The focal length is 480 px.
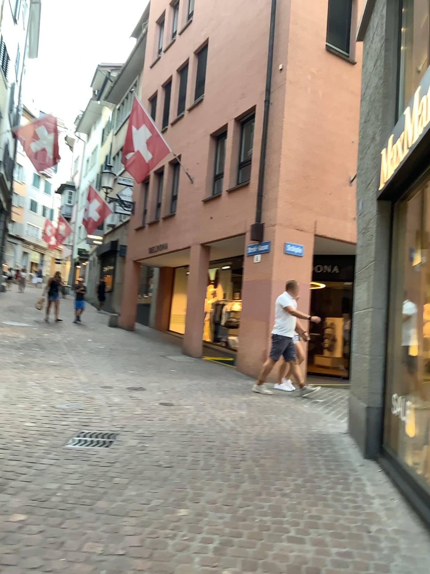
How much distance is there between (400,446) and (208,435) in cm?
170

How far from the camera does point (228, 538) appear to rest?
2.60 metres

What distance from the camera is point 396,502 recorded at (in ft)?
10.5

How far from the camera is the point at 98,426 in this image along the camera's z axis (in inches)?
179

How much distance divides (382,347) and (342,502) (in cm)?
167

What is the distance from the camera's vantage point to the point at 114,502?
2.95m

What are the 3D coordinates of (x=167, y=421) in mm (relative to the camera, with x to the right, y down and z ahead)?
(-471, 1434, 4871)

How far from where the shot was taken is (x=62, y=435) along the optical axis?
13.9 feet

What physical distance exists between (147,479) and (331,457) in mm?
1681

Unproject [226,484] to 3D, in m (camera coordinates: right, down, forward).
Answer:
(0.08, 1.43, 3.36)

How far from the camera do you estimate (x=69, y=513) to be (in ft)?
9.12

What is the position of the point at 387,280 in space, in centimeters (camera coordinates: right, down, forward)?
(161, 0, 443)

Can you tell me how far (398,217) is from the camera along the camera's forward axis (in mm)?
4496

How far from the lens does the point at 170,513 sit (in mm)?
2848

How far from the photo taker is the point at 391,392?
432 cm
